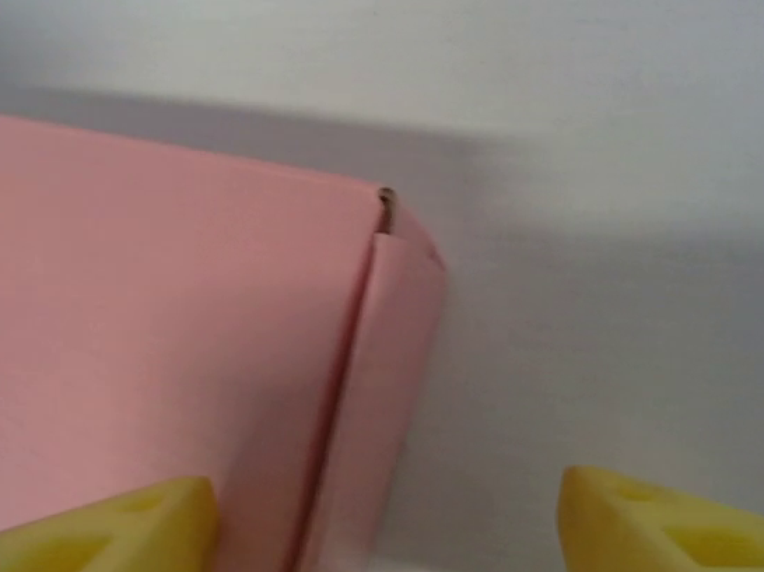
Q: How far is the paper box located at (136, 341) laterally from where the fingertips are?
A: For the fingers to line up with the paper box located at (136, 341), the hand should shift 4.6cm left.
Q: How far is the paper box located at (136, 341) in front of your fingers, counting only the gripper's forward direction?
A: The forward offset of the paper box located at (136, 341) from the gripper's fingertips along the gripper's pointing direction is 1.9cm.
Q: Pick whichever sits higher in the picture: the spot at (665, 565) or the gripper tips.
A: The gripper tips are higher in the picture.
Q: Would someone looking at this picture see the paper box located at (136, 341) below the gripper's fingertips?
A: No.
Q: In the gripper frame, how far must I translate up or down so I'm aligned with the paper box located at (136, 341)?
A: Measured in the wrist cam image, the paper box located at (136, 341)'s vertical distance from the end effector's aim line is 1.8cm up.
